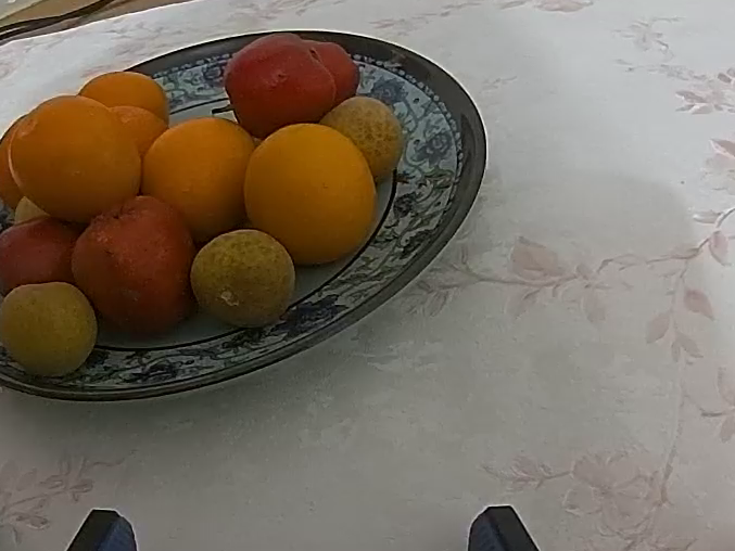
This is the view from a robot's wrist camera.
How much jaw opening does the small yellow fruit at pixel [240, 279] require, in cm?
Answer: That'd be about 2.5 cm.
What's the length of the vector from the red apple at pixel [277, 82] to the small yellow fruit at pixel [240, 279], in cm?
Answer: Just about 6.3 cm.
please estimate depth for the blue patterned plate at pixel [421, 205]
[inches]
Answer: Close to 7.0 in.
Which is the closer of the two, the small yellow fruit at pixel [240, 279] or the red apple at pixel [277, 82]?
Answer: Looks like the small yellow fruit.
